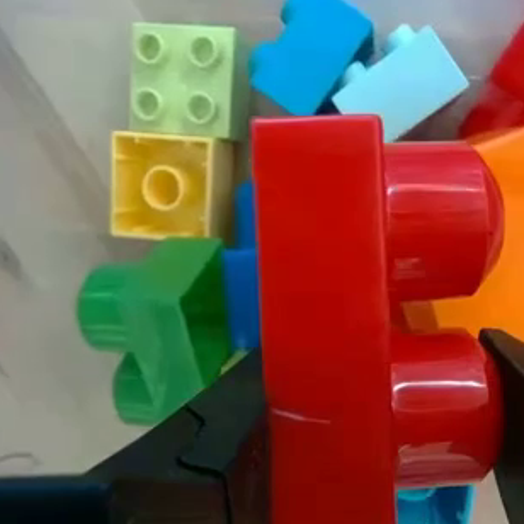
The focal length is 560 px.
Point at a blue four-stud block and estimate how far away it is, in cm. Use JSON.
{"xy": [300, 62], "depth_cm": 14.6}
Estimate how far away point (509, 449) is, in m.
0.087
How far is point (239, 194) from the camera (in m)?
0.170
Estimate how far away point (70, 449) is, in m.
0.210
